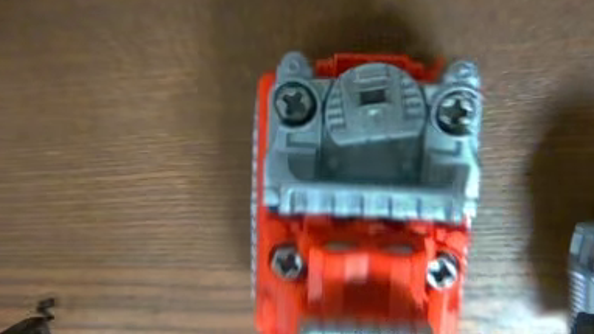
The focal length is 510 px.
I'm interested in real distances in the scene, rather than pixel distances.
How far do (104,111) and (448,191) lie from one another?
13.5 centimetres

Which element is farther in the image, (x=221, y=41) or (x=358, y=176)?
(x=221, y=41)

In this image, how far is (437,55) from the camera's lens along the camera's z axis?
17.8cm

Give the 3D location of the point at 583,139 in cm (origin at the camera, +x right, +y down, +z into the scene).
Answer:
(10.3, -1.0, 18.0)

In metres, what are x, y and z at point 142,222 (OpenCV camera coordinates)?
(-0.062, 0.022, 0.203)

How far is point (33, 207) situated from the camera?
206mm

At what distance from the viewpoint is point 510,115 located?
0.592ft

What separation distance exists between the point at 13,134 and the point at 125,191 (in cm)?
5.0

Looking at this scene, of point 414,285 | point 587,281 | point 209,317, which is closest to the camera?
point 414,285

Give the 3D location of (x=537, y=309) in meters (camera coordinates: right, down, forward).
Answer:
(0.093, 0.055, 0.195)

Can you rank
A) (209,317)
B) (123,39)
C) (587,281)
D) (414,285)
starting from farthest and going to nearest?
(209,317)
(123,39)
(587,281)
(414,285)

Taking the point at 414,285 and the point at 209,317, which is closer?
the point at 414,285

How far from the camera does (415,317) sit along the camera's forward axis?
0.402 ft

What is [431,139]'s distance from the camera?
127 millimetres

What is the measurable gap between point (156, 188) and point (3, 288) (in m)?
0.084

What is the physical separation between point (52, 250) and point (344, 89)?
5.93 inches

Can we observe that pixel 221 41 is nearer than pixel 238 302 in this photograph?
Yes

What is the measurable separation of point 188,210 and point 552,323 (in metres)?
0.149

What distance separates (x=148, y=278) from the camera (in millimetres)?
208

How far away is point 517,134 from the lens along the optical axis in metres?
0.182

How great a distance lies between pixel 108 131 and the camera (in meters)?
0.196

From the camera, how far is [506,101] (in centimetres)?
17.9

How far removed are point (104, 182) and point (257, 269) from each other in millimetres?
87
